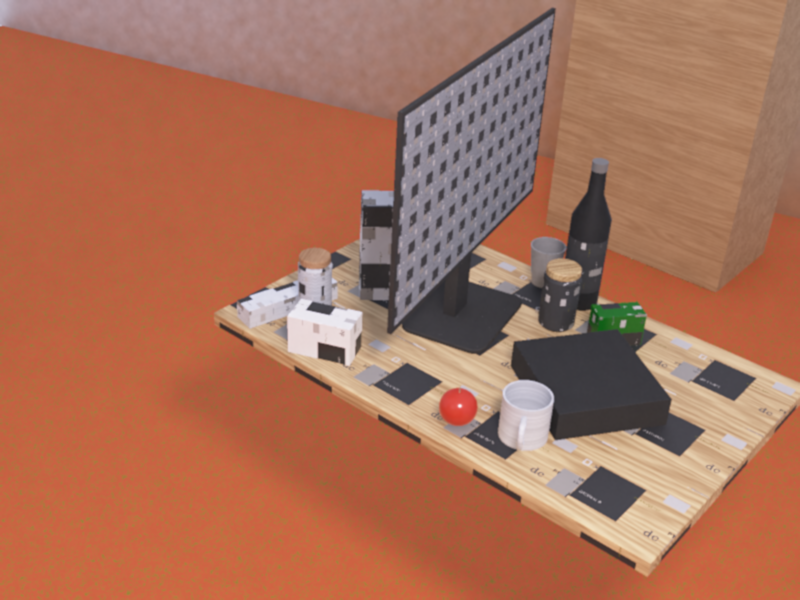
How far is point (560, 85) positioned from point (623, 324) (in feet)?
9.579

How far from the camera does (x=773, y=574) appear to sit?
105.83 inches

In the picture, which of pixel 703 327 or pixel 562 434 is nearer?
pixel 562 434

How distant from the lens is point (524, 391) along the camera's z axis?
170.7 cm

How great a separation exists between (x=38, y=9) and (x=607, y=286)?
12.408 ft

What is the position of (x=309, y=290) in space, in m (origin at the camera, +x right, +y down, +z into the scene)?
(-0.165, -0.017, 1.900)

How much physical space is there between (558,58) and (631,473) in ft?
10.658

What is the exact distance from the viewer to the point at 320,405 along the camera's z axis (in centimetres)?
319.3

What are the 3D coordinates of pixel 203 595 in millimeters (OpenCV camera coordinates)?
(-479, 720, 2543)

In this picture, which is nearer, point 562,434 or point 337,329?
point 562,434

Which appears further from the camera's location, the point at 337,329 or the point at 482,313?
the point at 482,313

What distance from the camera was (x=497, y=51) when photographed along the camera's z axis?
1753mm

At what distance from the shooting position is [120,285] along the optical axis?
12.212 feet

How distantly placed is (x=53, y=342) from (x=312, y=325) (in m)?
1.863

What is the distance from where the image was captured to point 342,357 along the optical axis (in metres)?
1.841

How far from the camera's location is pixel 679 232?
3.866 meters

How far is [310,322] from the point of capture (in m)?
1.824
